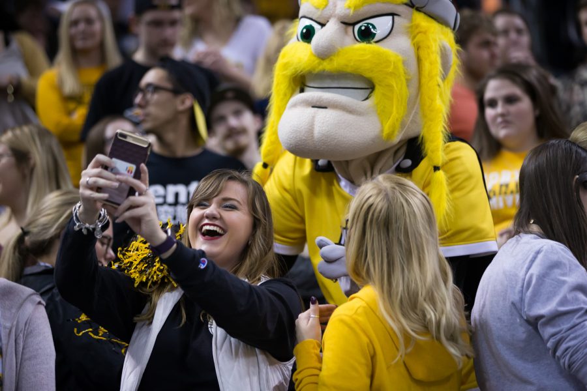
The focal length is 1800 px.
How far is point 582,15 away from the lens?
1167 cm

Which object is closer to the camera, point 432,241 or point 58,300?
point 432,241

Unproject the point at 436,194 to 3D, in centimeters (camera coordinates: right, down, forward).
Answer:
(51, 0, 643)

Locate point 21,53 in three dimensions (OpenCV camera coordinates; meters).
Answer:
(-1.91, -1.00, 12.70)

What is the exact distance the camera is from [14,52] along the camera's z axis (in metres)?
12.4

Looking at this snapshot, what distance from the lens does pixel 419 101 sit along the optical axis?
662cm

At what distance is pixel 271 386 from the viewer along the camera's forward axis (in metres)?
5.51

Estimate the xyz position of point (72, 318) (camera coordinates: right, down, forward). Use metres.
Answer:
(-0.81, 0.45, 6.60)

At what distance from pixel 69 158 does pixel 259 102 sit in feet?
4.43

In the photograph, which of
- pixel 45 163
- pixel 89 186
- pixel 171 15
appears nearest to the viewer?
pixel 89 186

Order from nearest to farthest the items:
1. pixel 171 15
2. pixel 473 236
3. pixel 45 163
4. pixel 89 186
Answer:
pixel 89 186
pixel 473 236
pixel 45 163
pixel 171 15

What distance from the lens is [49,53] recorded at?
14547mm

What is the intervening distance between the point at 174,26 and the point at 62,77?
0.78 meters

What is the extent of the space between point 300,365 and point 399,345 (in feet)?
1.26

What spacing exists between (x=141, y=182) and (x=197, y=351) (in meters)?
0.71

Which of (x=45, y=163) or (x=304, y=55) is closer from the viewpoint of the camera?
(x=304, y=55)

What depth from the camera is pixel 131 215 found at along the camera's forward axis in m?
4.89

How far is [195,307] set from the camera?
5734mm

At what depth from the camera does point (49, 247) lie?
280 inches

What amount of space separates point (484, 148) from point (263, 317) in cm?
445

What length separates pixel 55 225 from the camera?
23.5ft

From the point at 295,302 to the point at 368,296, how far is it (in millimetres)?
541

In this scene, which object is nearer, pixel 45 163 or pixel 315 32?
pixel 315 32
